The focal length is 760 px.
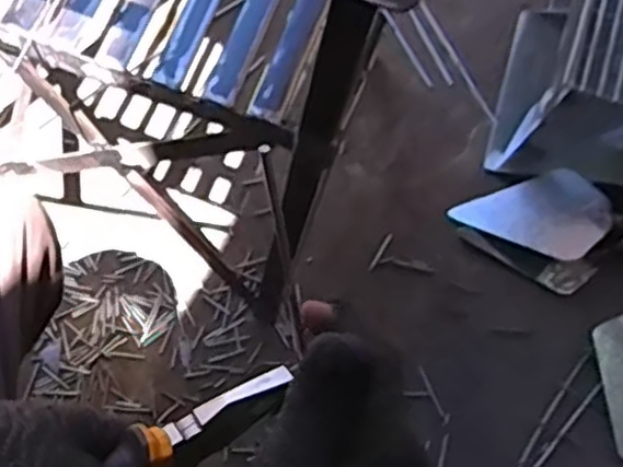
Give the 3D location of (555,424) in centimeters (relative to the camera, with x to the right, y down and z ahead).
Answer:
(27.9, 22.9, 94.0)

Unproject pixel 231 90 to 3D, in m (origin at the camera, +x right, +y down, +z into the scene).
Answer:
(-0.059, -0.099, 0.543)

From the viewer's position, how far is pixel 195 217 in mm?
951

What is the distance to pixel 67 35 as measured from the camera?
1.766ft

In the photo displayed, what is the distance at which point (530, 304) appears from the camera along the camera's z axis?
3.241 ft

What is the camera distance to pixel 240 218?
96.4 cm

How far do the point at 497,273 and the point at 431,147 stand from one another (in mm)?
189

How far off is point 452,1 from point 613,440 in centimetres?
61.6

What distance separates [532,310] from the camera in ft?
3.230

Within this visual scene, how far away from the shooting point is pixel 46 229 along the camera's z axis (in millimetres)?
539

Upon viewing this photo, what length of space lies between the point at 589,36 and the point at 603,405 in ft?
1.388

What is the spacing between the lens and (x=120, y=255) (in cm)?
90.5

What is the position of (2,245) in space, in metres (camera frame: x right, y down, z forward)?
(-0.211, 0.007, 0.490)

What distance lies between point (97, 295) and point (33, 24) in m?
0.405

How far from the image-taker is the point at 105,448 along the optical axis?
32.5 cm

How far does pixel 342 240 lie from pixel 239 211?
0.438ft

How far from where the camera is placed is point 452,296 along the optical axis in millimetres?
973
